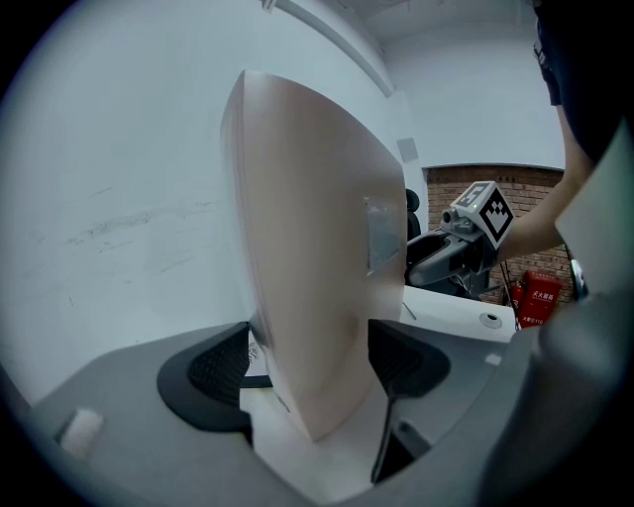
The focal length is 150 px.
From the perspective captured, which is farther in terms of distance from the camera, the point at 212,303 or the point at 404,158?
the point at 404,158

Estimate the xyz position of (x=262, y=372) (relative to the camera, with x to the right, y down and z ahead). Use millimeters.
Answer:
(-88, 199, 197)

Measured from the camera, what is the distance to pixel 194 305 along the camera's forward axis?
10.18 inches

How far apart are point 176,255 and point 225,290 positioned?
12.8cm

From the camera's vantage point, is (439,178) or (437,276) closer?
(437,276)

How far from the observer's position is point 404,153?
1.091 m

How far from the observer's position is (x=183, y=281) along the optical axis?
9.55 inches

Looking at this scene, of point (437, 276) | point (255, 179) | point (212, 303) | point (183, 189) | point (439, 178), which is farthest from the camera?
point (439, 178)

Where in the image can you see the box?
(317, 277)

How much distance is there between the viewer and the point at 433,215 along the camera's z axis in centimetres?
124.3

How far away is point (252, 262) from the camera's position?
0.053 meters

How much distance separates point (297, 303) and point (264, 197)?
0.155 feet

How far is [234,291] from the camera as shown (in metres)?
0.320

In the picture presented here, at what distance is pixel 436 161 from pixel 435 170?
6.55 inches

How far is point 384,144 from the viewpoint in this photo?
85.2cm

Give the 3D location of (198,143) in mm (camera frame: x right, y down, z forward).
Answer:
(-245, -227, 222)

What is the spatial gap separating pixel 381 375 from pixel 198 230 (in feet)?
1.158

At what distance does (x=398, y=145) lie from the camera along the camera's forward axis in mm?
1047
